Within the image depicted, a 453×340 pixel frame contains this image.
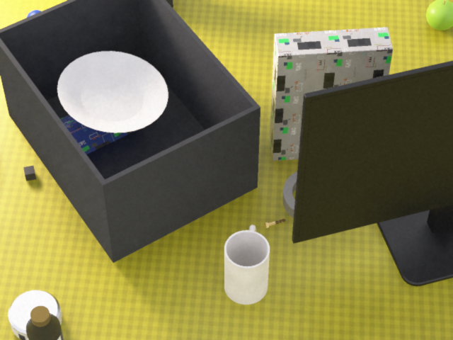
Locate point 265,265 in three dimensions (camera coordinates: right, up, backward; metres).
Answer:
(0.064, -0.156, -1.877)

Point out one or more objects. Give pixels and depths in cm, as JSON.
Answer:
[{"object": "block", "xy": [30, 173], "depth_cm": 208.8}, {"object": "bottle", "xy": [43, 325], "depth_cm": 177.7}]

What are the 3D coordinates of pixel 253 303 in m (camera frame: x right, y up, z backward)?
(0.046, -0.224, -1.942)

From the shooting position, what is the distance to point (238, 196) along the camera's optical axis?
6.810ft

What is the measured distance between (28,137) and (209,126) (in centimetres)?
33.5

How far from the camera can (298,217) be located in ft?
6.033

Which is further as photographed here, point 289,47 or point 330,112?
point 289,47

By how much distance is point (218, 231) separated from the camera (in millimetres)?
2033

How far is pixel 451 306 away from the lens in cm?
193.9

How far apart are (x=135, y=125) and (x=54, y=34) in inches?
9.67

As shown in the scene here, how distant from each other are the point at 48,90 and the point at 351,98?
0.761 m

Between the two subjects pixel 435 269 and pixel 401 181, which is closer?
pixel 401 181

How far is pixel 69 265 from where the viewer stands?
1.988m

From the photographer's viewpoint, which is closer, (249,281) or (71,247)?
(249,281)

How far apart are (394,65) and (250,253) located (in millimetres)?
563

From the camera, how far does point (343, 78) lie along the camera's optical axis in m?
1.968

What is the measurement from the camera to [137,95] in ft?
6.806

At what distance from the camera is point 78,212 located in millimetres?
2049
